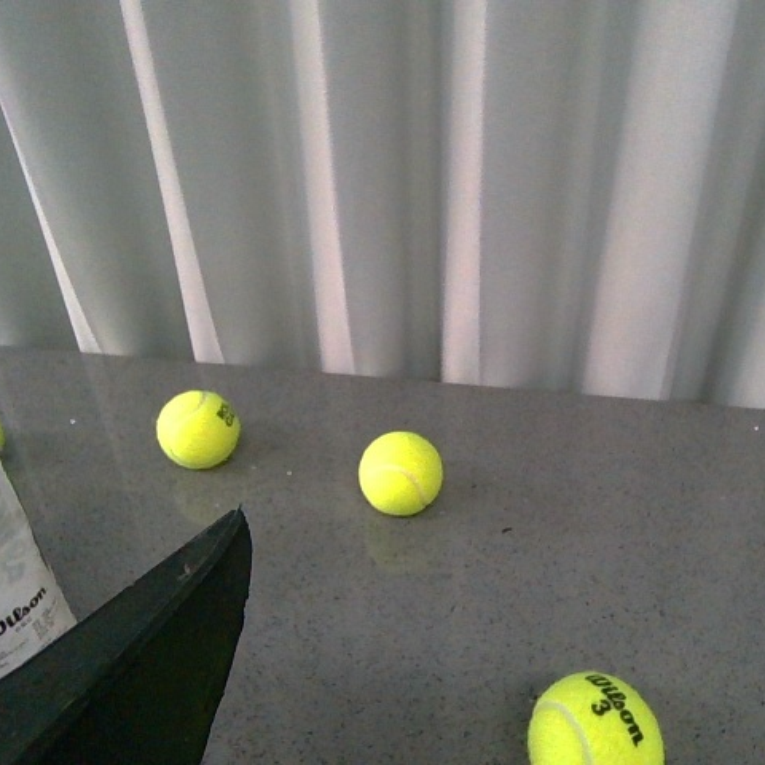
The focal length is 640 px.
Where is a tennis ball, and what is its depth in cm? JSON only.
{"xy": [588, 721], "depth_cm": 30.2}
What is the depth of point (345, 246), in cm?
64.2
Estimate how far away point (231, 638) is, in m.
0.092
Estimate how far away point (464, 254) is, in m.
0.643
